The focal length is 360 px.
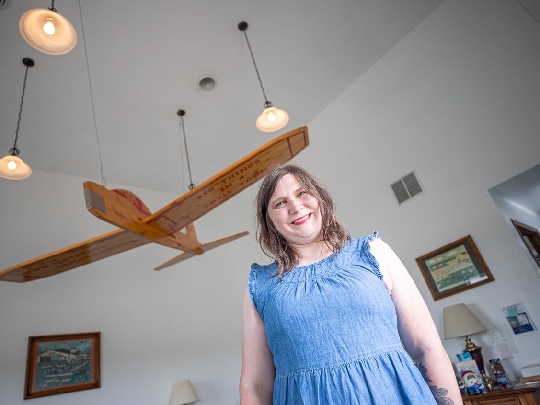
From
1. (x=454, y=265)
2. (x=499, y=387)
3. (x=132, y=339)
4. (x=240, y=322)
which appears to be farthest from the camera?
(x=240, y=322)

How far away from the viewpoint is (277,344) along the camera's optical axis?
0.83 metres

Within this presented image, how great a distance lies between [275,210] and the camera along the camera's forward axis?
103 centimetres

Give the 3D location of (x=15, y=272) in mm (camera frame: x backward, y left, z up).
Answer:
(-3191, 2319, -636)

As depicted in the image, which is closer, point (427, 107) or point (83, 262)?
point (83, 262)

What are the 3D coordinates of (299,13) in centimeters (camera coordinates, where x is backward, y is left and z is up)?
(-397, -32, 205)

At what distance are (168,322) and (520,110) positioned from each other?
500 centimetres

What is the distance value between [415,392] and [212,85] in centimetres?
441

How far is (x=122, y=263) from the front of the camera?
528 centimetres

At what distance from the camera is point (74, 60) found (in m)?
3.83

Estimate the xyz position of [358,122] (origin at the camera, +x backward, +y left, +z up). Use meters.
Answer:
(-4.95, -1.19, 1.07)

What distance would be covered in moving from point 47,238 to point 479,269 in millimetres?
5158

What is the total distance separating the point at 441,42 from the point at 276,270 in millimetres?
4178

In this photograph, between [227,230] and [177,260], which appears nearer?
[177,260]

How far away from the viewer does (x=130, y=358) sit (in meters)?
4.75

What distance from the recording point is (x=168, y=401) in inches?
188

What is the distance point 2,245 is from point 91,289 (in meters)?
1.21

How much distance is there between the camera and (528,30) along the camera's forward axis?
3453 millimetres

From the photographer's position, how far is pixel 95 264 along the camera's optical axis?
16.4ft

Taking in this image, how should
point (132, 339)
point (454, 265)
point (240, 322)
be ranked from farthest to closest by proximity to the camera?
point (240, 322), point (132, 339), point (454, 265)

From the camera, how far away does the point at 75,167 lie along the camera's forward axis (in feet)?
17.4

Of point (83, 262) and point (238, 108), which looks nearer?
point (83, 262)

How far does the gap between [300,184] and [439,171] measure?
3413 mm
